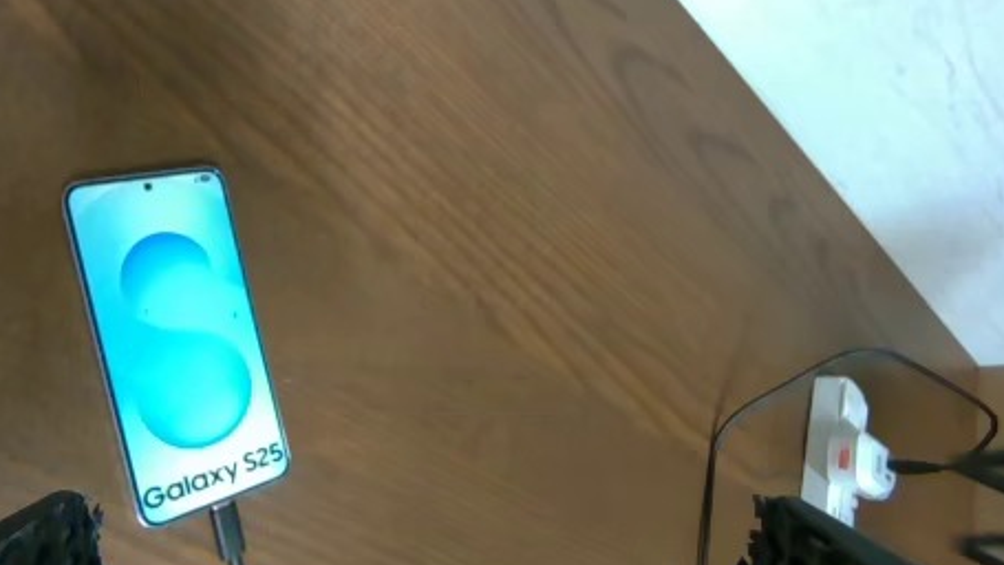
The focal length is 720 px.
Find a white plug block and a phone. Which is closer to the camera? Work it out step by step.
White plug block: pixel (848, 473), depth ≈ 60.1 cm
Phone: pixel (197, 416), depth ≈ 31.0 cm
Depths: 31.0 < 60.1
Closer to the camera: phone
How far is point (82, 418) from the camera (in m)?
0.29
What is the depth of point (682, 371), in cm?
54.5
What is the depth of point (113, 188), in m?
0.30
